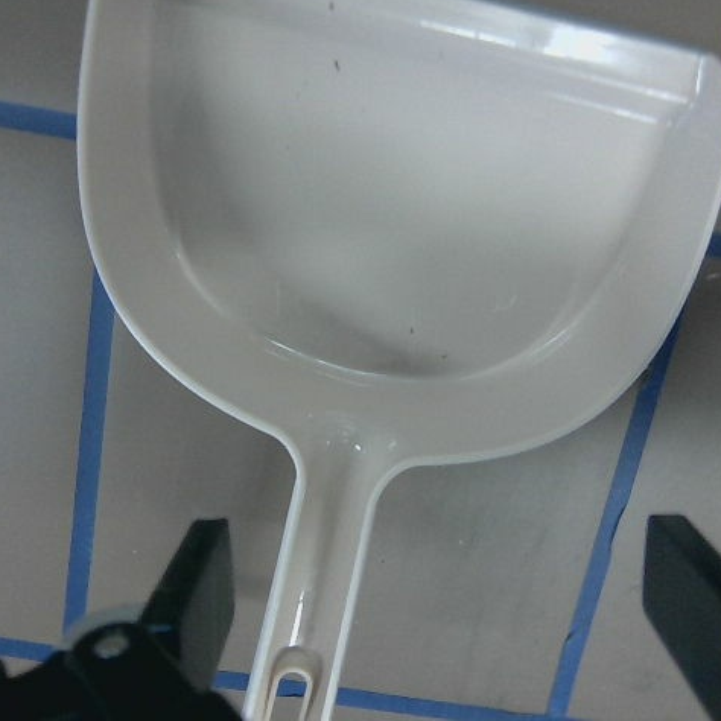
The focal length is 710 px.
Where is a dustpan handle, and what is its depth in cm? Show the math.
Position in the image: (341, 470)
Edge pixels: (301, 679), (351, 433)
Size in pixels = sqrt((351 - 301)^2 + (679 - 433)^2) = 251 px
Real size ≈ 9.0 cm
Depth = focal length * real size / size in pixels = 710 * 9.0 / 251 = 25.5 cm
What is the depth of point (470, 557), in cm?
32.8
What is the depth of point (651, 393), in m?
0.312
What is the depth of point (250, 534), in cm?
32.2
